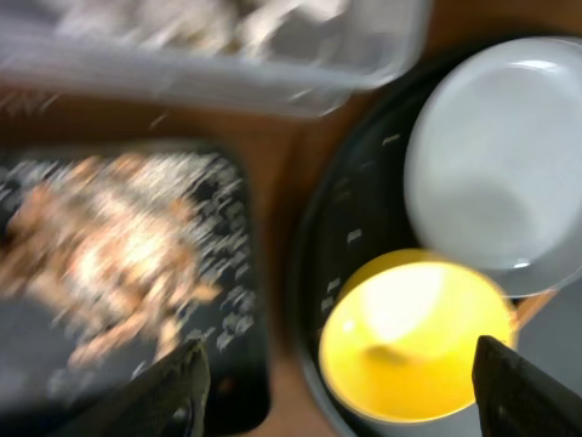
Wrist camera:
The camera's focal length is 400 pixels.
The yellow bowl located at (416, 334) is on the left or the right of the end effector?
right
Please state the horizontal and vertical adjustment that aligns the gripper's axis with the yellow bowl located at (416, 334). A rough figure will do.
right 0.06 m, down 0.14 m
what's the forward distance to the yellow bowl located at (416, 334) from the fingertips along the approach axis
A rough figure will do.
about 0.16 m
